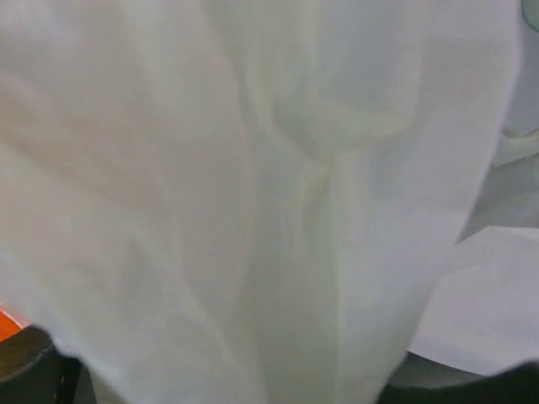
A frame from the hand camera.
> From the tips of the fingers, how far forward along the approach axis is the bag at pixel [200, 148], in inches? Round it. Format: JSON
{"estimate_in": 3}
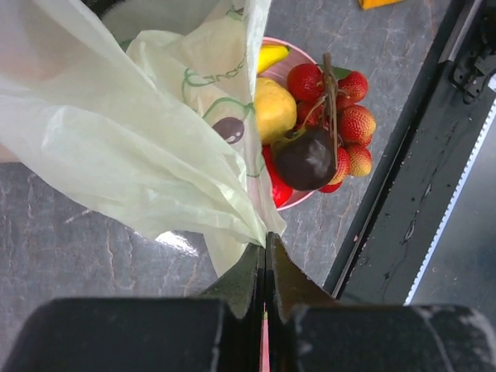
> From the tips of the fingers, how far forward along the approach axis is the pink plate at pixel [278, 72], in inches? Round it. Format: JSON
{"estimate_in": 11}
